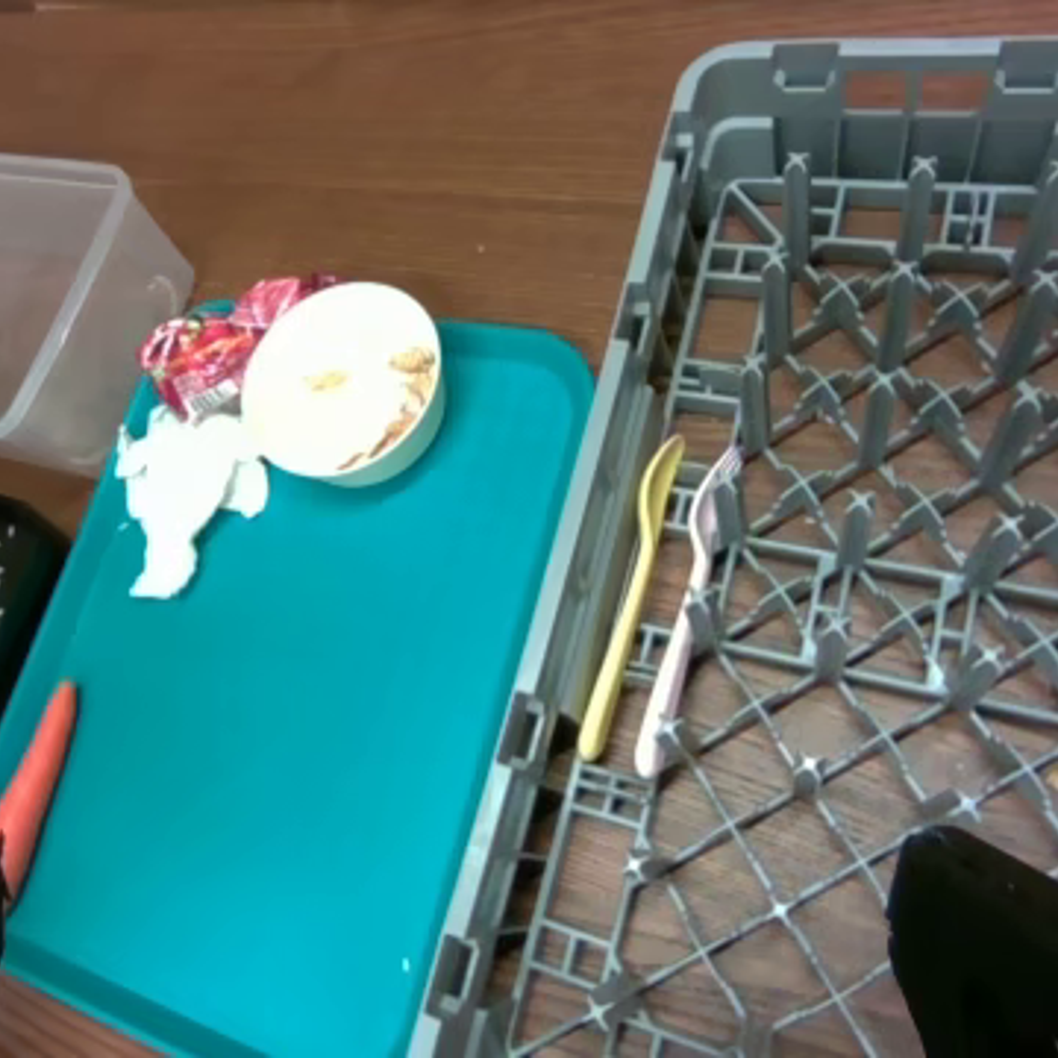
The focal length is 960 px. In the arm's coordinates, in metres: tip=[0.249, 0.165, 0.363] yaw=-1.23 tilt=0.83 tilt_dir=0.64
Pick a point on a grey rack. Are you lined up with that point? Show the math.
Grey rack: at (1012, 489)
Spot straight below the gripper: (703, 877)
Offset right in the picture ≈ 0.150 m
Offset up in the picture ≈ 0.164 m
Picture right, in the arm's axes = (cos(yaw), sin(yaw)) = (cos(-1.23), sin(-1.23)) = (0.334, -0.942)
Picture up, in the arm's axes = (-sin(yaw), cos(yaw)) = (0.942, 0.334)
Move = offset right × picture right + offset up × picture up = 0.150 × (0.334, -0.942) + 0.164 × (0.942, 0.334) = (0.205, -0.087) m
Goal = tip + move = (0.249, 0.165) + (0.205, -0.087) = (0.454, 0.078) m
Length of the move = √(0.205² + (-0.087)²) = 0.223 m
Lined up (within 0.02 m)? 0.223 ≥ 0.02, so no
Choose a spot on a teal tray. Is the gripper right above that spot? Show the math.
Teal tray: at (227, 915)
Spot straight below the gripper: (703, 877)
Offset right in the picture ≈ -0.239 m
Offset up in the picture ≈ -0.019 m
Picture right, in the arm's axes = (cos(yaw), sin(yaw)) = (cos(-1.23), sin(-1.23)) = (0.334, -0.942)
Picture up, in the arm's axes = (-sin(yaw), cos(yaw)) = (0.942, 0.334)
Move = offset right × picture right + offset up × picture up = -0.239 × (0.334, -0.942) + (-0.019) × (0.942, 0.334) = (-0.098, 0.219) m
Goal = tip + move = (0.249, 0.165) + (-0.098, 0.219) = (0.151, 0.384) m
Length of the move = √((-0.098)² + 0.219²) = 0.240 m
Lined up (within 0.02 m)? 0.240 ≥ 0.02, so no
